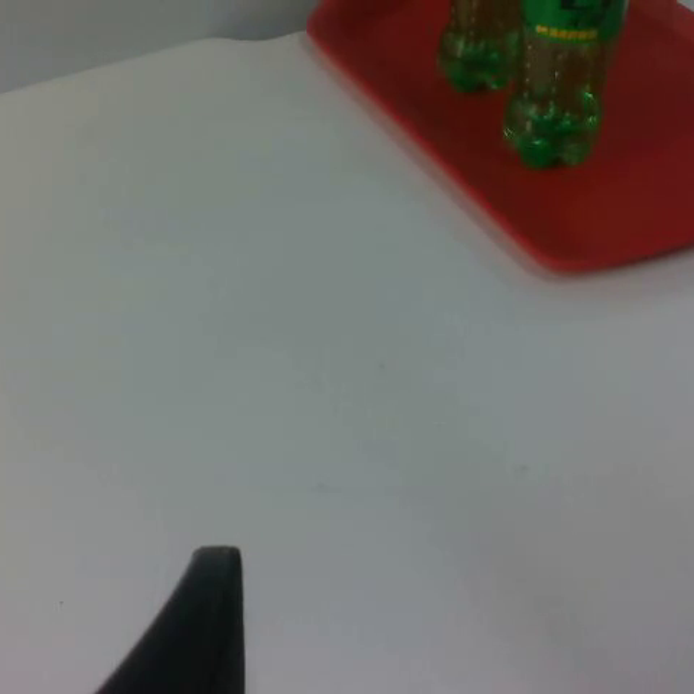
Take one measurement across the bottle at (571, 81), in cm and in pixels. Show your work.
Physical size ≈ 5.4 cm
Edges: (516, 73), (602, 87)
Size in pixels = √((602 - 516)² + (87 - 73)²) = 87 px
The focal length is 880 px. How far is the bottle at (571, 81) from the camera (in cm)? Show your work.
Distance = focal length · physical size / size in pixels = 880 · 5.4 / 87 = 54.6 cm
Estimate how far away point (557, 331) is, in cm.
50.5
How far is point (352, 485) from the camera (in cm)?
45.2
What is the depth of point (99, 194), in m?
0.625
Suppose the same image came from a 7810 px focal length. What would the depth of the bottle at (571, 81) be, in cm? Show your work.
Distance = focal length · physical size / size in pixels = 7810 · 5.4 / 87 = 484.8 cm
